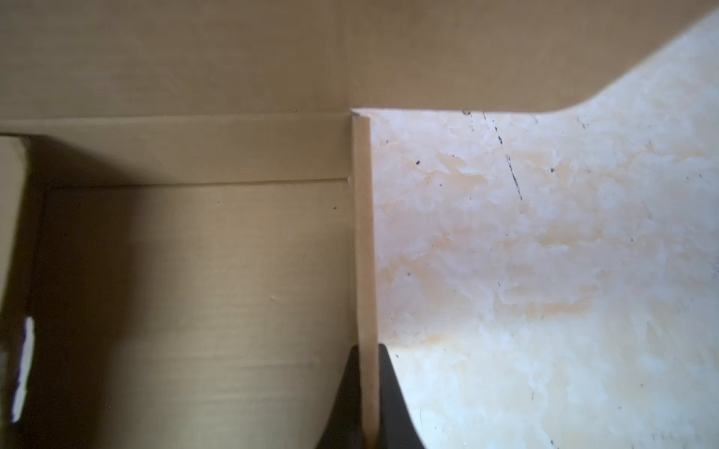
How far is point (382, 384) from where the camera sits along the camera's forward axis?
0.224 feet

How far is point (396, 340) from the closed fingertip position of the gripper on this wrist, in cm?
11.1

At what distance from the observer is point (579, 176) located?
0.734ft

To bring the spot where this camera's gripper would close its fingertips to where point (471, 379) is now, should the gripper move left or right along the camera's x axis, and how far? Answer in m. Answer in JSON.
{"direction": "right", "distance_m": 0.080}

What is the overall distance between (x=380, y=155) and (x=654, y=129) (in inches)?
9.97

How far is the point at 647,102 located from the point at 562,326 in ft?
0.732

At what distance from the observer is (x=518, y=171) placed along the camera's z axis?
228 millimetres

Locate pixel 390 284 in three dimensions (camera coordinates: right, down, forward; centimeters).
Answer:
(2.2, 5.1, 20.8)

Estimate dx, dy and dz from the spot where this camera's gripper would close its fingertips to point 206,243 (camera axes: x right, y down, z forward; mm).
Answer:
(-74, -39, 26)

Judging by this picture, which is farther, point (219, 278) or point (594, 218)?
point (594, 218)

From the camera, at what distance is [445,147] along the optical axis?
239mm

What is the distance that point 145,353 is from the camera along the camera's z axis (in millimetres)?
115

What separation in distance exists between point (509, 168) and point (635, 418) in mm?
190

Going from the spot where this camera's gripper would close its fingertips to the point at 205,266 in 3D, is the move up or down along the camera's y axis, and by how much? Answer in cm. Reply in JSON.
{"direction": "up", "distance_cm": 2.9}

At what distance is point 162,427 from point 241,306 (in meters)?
0.058

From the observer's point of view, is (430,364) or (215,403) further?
(430,364)

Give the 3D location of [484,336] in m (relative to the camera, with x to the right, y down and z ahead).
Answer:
(0.092, 0.084, 0.193)

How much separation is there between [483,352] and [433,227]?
0.097 meters

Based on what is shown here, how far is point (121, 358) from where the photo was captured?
116 millimetres

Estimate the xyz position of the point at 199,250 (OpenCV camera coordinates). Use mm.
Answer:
(-79, 14, 120)

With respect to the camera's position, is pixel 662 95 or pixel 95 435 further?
pixel 662 95

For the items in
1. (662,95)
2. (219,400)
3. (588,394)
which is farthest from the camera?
(662,95)

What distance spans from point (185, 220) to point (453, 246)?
0.188 metres

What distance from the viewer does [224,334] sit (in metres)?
0.114

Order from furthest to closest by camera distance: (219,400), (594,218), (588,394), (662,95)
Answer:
(662,95) > (594,218) > (588,394) > (219,400)

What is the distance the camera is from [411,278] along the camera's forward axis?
208 millimetres

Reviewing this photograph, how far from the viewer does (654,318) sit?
0.622ft
